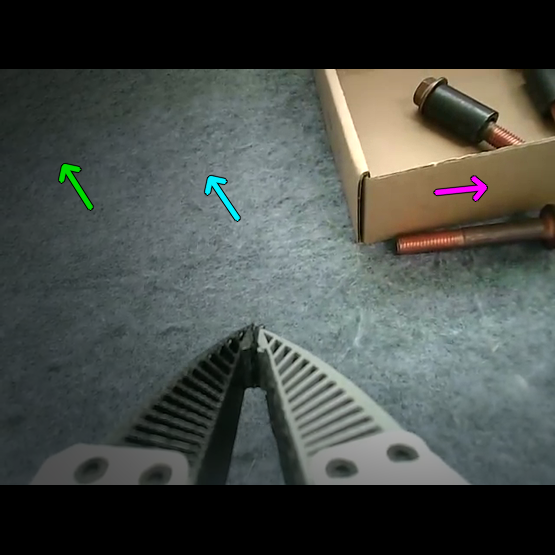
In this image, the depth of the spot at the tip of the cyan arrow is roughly 9.4 inches.
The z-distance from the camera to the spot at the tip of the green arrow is 10.6 inches.
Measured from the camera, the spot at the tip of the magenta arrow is 6.6 inches away.
